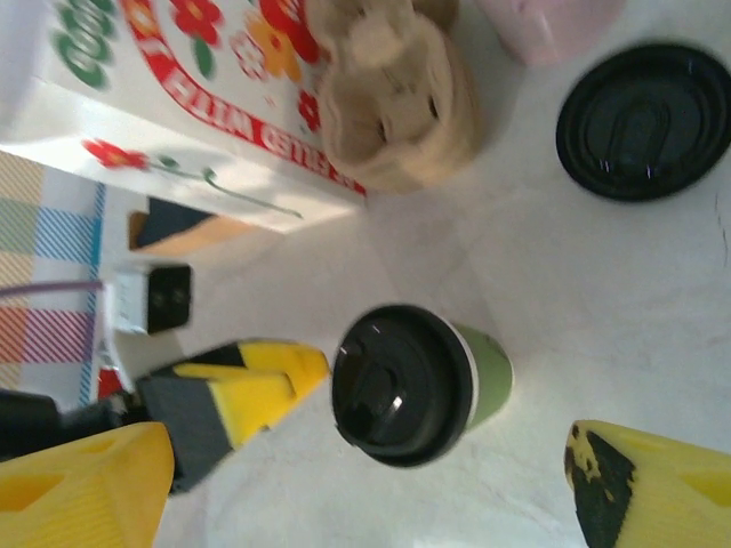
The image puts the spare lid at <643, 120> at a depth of 269 mm.
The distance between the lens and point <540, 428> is 307 mm.
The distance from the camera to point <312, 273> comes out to 455 mm.
